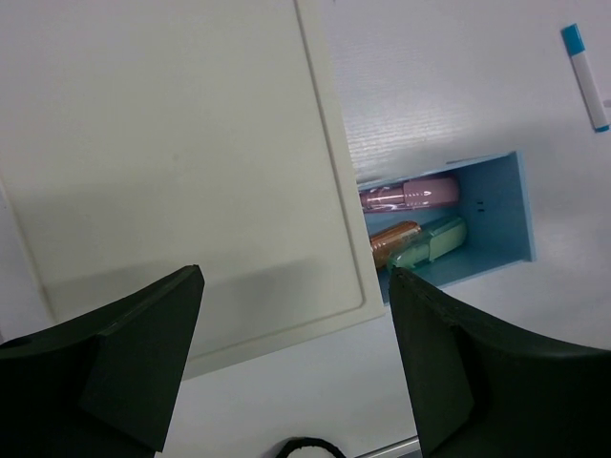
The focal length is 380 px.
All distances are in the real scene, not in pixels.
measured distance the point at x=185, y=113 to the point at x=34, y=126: 6.8 centimetres
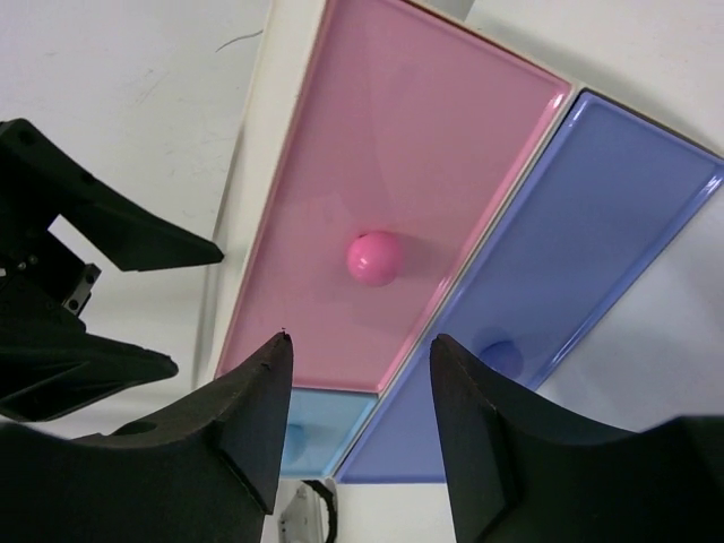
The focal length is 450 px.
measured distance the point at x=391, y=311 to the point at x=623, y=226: 9.7 centimetres
